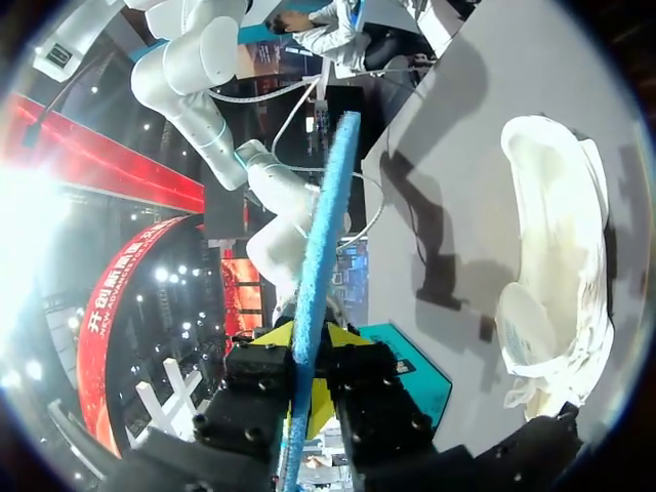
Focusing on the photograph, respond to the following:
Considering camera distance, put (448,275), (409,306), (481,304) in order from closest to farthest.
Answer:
(481,304) → (448,275) → (409,306)

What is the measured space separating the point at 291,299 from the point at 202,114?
0.401 metres

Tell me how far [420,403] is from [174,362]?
537.6 cm

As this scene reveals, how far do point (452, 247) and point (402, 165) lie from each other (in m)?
0.278

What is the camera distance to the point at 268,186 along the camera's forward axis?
1.424 feet

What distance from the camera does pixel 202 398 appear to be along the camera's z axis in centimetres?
443.1

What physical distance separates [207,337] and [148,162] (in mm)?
5335

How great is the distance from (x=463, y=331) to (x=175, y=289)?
6173 millimetres

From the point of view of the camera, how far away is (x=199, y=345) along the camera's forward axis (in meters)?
5.264

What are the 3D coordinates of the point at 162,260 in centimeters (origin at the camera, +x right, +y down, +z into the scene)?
(-398.6, 39.2, 440.7)

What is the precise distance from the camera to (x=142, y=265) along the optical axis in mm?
3743

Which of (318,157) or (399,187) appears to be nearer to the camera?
(399,187)

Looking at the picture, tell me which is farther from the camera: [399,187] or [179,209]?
[179,209]

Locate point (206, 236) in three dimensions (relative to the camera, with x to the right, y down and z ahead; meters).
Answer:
(-1.243, -0.099, 2.135)

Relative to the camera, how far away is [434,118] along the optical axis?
33.0cm

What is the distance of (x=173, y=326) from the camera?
4.449 m

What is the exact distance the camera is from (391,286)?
2.139 ft

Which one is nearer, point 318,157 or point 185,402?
point 318,157

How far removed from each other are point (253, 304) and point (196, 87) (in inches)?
257.53

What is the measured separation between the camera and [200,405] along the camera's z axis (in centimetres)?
416.8

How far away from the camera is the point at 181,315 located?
15.915 ft

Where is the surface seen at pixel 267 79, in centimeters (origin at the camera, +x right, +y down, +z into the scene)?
(-142.0, -438.8, 437.8)

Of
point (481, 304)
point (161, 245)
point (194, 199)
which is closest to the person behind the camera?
point (481, 304)
